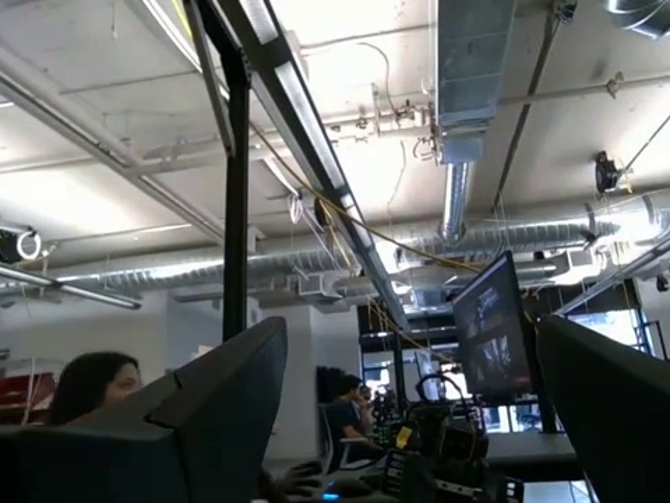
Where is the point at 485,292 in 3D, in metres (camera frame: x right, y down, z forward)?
(0.471, 0.129, 1.390)

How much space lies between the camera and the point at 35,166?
3.15 metres

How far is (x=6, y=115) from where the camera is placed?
8.910ft

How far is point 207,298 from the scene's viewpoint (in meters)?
5.12

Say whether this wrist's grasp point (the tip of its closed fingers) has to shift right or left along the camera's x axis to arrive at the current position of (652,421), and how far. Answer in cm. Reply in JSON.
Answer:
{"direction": "right", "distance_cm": 2.8}

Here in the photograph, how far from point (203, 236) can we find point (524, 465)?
143.97 inches

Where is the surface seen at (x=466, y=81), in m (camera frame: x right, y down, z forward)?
(0.620, -0.796, 2.090)

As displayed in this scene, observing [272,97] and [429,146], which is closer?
[272,97]

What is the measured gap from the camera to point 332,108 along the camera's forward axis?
8.831 ft

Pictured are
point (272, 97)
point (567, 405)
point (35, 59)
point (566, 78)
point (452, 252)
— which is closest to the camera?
point (567, 405)

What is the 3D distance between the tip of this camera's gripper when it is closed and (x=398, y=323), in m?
4.84

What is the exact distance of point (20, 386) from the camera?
443.2 centimetres

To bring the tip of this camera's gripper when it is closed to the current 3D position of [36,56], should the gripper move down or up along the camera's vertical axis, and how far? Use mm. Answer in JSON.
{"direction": "up", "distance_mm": 945}

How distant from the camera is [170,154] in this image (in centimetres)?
296.4

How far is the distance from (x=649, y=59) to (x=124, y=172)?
314.0cm

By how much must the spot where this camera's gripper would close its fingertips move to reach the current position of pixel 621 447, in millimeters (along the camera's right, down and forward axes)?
(28, 14, -36)

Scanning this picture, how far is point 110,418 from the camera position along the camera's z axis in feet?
0.21

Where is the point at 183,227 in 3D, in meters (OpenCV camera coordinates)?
(-1.299, -0.211, 4.066)

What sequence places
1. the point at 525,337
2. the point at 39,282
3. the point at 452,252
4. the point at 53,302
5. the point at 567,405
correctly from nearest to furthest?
the point at 567,405 → the point at 525,337 → the point at 452,252 → the point at 39,282 → the point at 53,302

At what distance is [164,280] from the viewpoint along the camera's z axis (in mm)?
4409

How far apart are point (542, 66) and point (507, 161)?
94.9 centimetres

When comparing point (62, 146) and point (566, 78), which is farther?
point (62, 146)

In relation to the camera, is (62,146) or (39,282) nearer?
(62,146)

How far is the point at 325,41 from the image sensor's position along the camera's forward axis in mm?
2244

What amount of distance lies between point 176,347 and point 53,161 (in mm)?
2370

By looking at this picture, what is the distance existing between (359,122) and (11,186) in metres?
2.53

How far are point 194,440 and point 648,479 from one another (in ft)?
0.23
